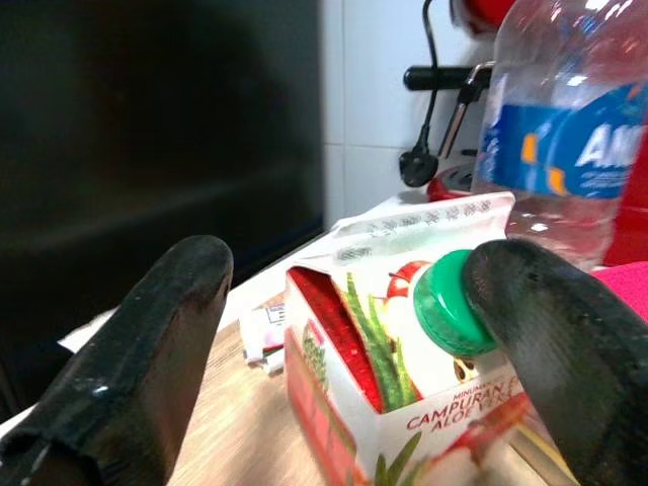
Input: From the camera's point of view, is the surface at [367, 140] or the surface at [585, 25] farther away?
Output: The surface at [367, 140].
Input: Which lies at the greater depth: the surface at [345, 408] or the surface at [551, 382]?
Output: The surface at [345, 408].
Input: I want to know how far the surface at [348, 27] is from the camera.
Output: 595 mm.
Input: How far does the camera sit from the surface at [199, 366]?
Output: 76 mm.
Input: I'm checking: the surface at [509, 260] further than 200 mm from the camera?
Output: No.
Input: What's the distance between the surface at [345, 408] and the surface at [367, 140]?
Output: 568 mm.
